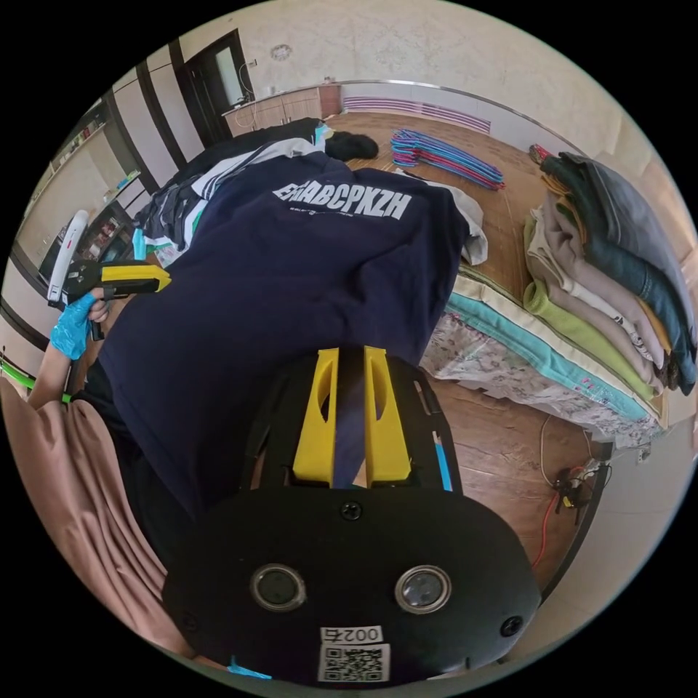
Which one is farther, camera-wise: the spot at pixel <426, 219> or the spot at pixel <448, 392>? Answer in a sentence.
Of the spot at pixel <426, 219> and the spot at pixel <448, 392>, the one sitting further away is the spot at pixel <448, 392>.
What is the distance between the camera and the spot at pixel <423, 292>? [centimetres] Answer in a sentence.
The estimated depth of the spot at pixel <423, 292> from the camera is 30.2 centimetres.
How far from the camera would you say the spot at pixel <390, 327> is? [centimetres] Answer in a sentence.
From the viewpoint of this photo, the spot at pixel <390, 327> is 27.5 centimetres away.
Calculate the distance from the spot at pixel <329, 286> to the spot at pixel <423, 292>. [centimetres] Answer in a sentence.
In the real scene, the spot at pixel <329, 286> and the spot at pixel <423, 292> are separated by 15.0 centimetres, point to point.
In this picture, how far from the camera is the spot at pixel <392, 239>? [centimetres] Answer in a sentence.
The scene depth at the spot at pixel <392, 239> is 33.3 centimetres.
At what distance from the camera does the spot at pixel <329, 286> appear? [centimetres] Answer in a sentence.
From the lens, the spot at pixel <329, 286> is about 31.1 centimetres away.
Determine the distance from the spot at pixel <426, 219> to the spot at pixel <448, 392>. [centimetres] Reply in plain English.
Straight-line distance, the spot at pixel <426, 219> to the spot at pixel <448, 392>: 78.6 centimetres.
Depth reading at the spot at pixel <462, 366>? [centimetres] Answer in a sentence.
Judging by eye, the spot at pixel <462, 366> is 49.6 centimetres from the camera.
